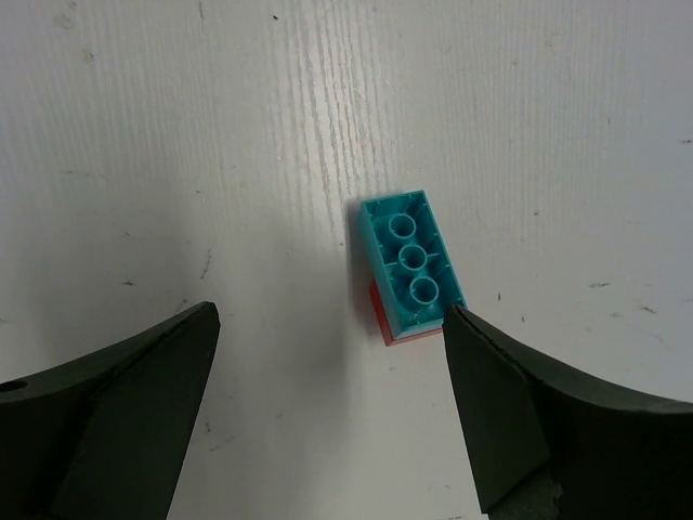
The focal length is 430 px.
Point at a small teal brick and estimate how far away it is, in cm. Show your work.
Location: (405, 246)
Opposite edges: (390, 196), (432, 329)
Size in the image = √((432 − 390)² + (329 − 196)²) = 139 px
Actual size ≈ 6.5 cm
Depth = focal length × actual size / size in the image = 430 × 6.5 / 139 = 20.1 cm
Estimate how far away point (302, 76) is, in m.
0.200
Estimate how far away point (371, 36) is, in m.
0.204
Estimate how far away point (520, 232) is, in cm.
24.0
